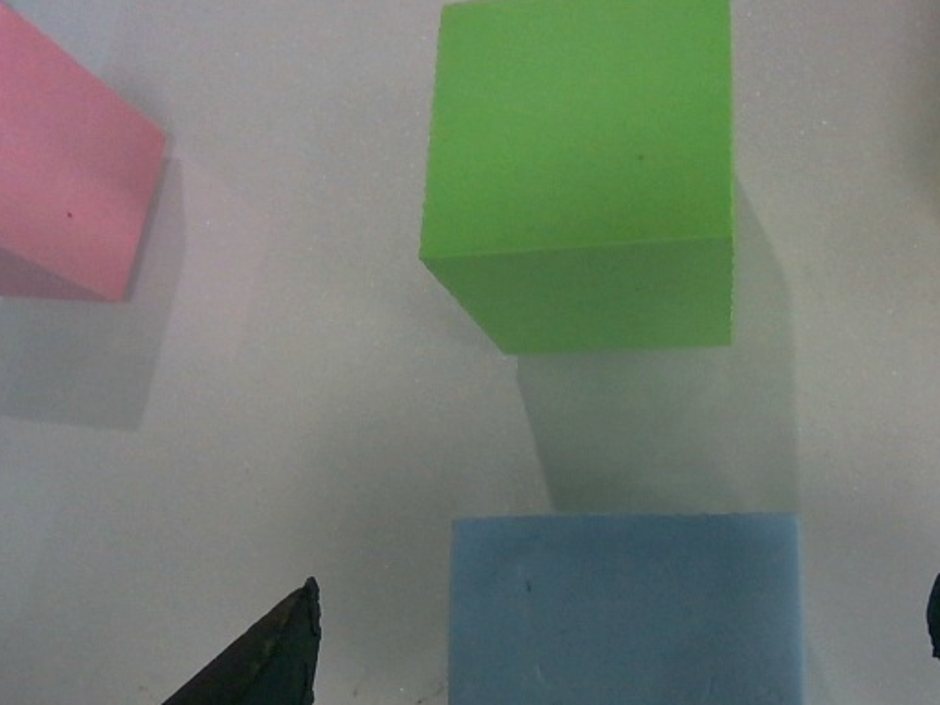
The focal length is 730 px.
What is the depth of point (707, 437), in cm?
19.1
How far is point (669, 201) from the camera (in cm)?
13.7
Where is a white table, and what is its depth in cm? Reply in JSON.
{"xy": [276, 390], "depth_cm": 22.5}
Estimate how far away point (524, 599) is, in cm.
11.9
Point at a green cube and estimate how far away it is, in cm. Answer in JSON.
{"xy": [588, 158], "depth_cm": 14.3}
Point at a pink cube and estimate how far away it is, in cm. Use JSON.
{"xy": [37, 158], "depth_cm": 20.4}
